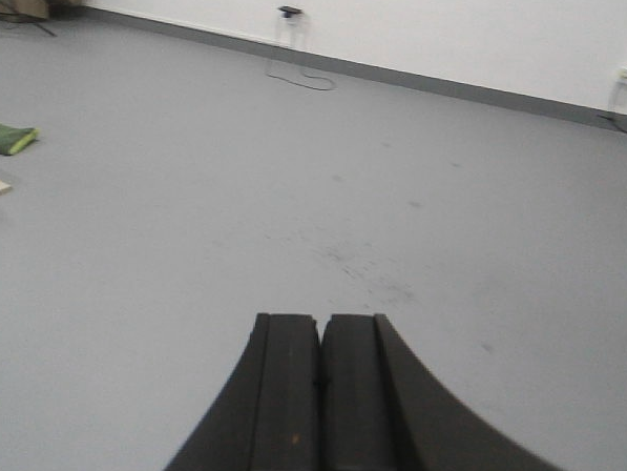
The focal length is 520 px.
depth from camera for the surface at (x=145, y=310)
The surface at (x=145, y=310) sits about 1431 millimetres away.
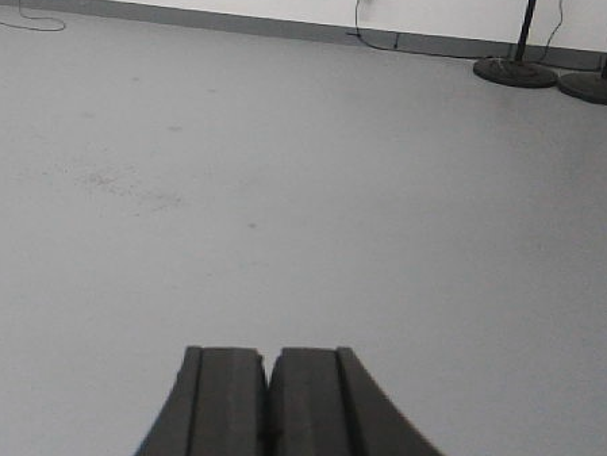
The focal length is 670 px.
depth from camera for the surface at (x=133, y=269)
The surface at (x=133, y=269) sits about 1665 millimetres away.
